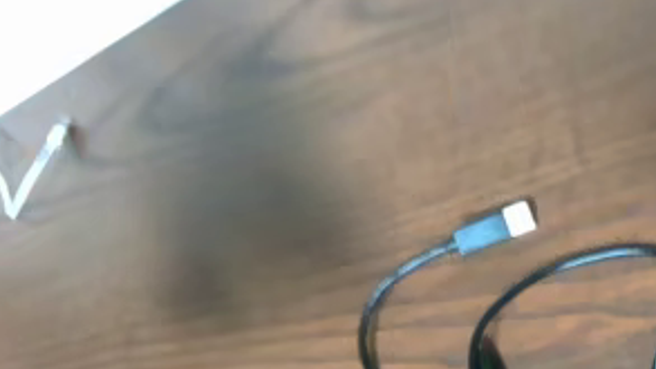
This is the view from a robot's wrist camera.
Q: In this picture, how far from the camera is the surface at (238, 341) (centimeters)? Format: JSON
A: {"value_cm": 43.3}
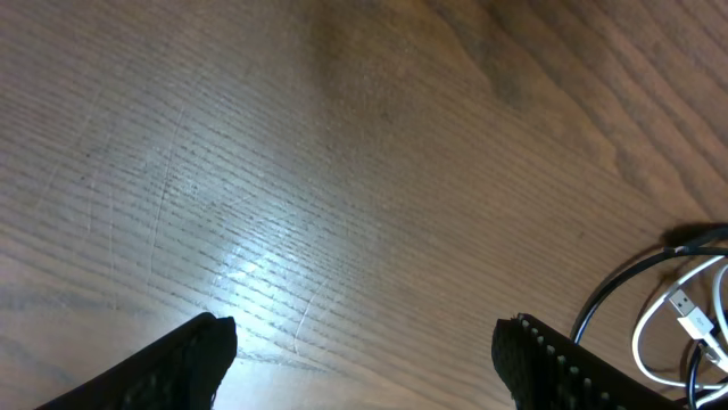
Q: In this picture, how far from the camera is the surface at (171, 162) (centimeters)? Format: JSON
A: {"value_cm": 16.8}
